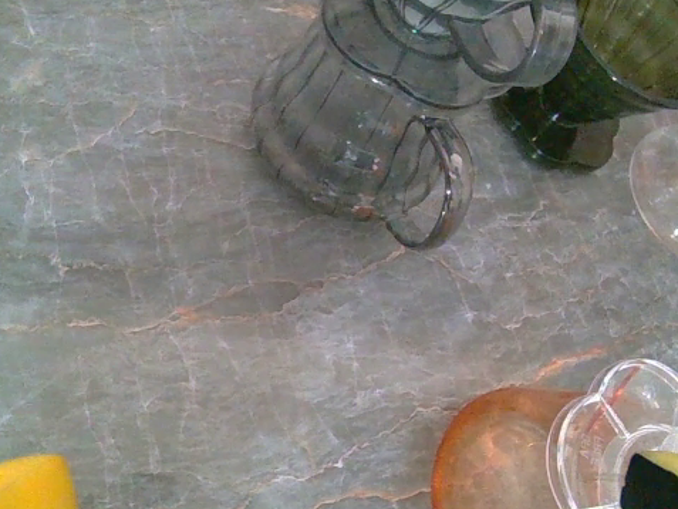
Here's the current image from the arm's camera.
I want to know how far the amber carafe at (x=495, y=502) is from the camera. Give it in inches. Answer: Its depth is about 10.5 inches.
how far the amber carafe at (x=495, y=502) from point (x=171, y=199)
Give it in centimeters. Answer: Somewhere around 21.8 centimeters.
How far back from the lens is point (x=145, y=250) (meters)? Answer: The camera is 0.263 meters from point (x=145, y=250).
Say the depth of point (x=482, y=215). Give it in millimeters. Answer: About 336 millimeters from the camera.
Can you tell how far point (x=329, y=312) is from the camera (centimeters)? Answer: The depth is 28.0 centimeters.
